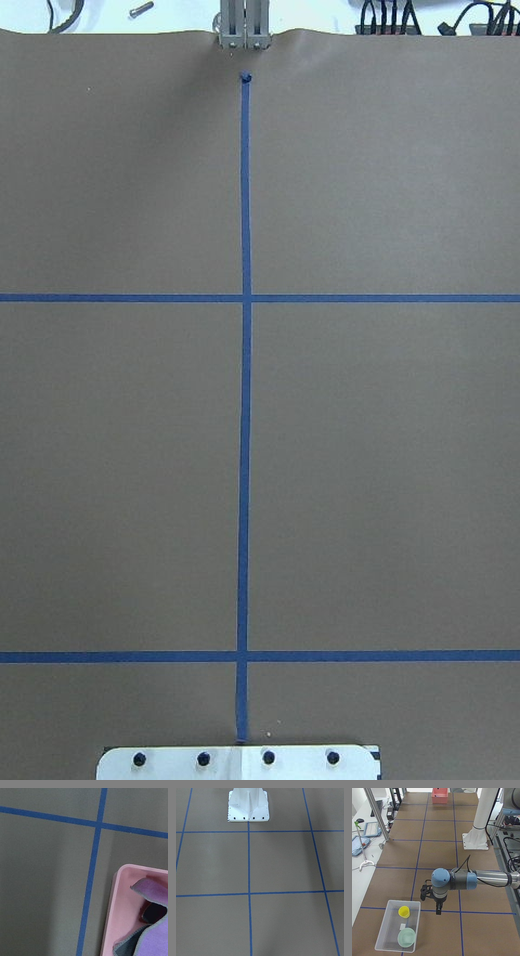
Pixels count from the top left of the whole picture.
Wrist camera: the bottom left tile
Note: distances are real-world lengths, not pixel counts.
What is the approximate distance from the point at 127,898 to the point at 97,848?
102 mm

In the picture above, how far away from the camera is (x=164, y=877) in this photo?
340 mm

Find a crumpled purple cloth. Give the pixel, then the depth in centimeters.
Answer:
[164,930], 30.7 centimeters

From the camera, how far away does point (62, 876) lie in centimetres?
36.7

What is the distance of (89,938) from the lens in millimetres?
369

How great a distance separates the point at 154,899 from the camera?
303 millimetres

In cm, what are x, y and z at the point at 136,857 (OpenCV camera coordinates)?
(9.2, -2.6, 36.6)

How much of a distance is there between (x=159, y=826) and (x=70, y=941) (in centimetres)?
25.2

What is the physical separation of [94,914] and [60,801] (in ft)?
0.670

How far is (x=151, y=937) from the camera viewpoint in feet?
1.045

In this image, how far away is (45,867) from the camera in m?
0.367

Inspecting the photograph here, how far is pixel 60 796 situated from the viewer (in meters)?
0.365

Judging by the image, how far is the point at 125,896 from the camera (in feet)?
1.199

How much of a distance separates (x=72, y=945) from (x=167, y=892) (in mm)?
183

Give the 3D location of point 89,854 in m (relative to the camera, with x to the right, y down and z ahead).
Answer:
(0.009, -0.030, 0.366)

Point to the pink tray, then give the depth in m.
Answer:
(108, 921), 0.271 m
